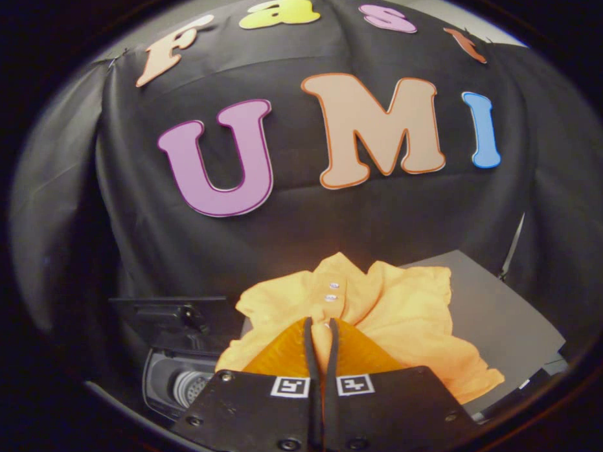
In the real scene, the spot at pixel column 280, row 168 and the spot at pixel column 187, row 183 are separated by 24.0 centimeters, point to point.
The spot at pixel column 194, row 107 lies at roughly 36.0 centimeters from the camera.
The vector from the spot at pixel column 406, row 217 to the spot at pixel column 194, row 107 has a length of 58.9 centimeters.
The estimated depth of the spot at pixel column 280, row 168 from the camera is 43.5 centimeters.
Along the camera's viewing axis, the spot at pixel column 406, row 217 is 47.8 centimeters out.
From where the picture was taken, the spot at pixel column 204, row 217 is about 50.6 centimeters away.
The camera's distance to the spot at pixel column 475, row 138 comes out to 38.1 centimeters.
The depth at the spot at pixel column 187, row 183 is 46.2 centimeters.
